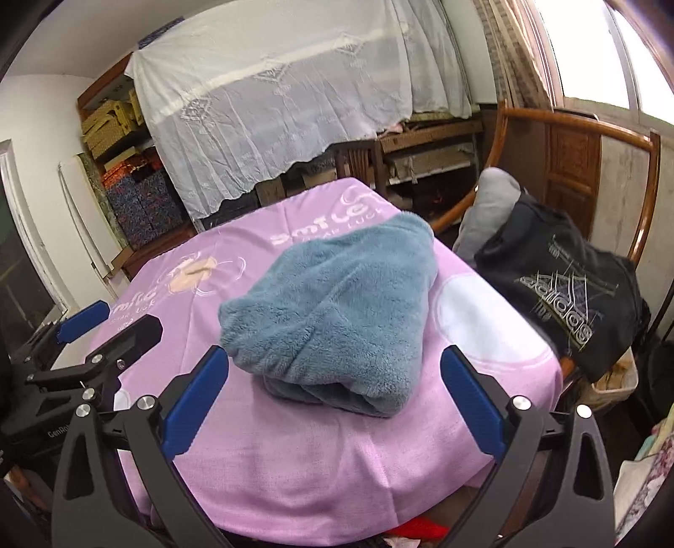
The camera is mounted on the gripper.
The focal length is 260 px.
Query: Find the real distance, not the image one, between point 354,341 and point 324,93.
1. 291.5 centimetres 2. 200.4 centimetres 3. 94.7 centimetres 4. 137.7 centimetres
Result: 4. 137.7 centimetres
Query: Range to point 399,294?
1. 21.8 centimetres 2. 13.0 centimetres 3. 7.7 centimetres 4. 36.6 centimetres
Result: 1. 21.8 centimetres
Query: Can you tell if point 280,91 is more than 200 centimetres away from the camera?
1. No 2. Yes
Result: 1. No
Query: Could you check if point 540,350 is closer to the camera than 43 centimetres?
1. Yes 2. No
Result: 1. Yes
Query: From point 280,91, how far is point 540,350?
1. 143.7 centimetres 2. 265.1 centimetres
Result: 1. 143.7 centimetres
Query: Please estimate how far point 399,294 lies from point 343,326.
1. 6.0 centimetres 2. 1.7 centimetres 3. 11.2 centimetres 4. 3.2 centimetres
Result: 1. 6.0 centimetres
